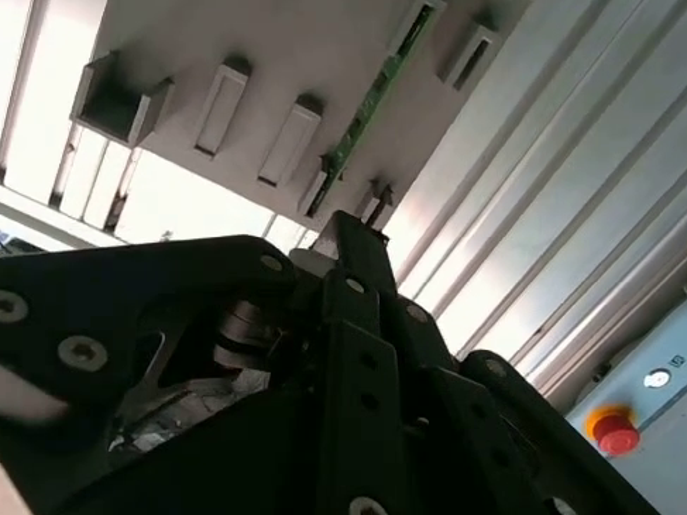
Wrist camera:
Point x=191, y=175 has a depth from the camera of 14.5in.
Comparing how far point x=285, y=488 and point x=122, y=150 are from the camera, the nearer is point x=285, y=488.
Comparing how far point x=576, y=481 and point x=92, y=484 are from the camera, the farther is point x=576, y=481.
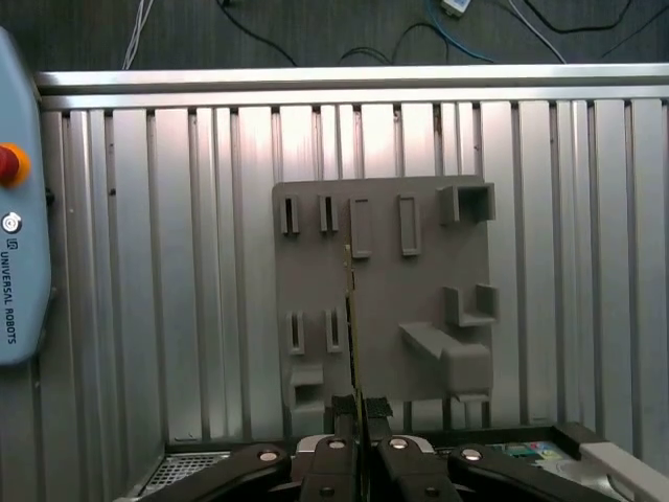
Point x=509, y=42 has a depth from the camera of 49.4in.
Comparing how far point x=545, y=76 and point x=544, y=46 are from the camera, the nearer is point x=545, y=76.
Comparing how far point x=63, y=65 and point x=134, y=206 are from the camera, the farther is point x=63, y=65.
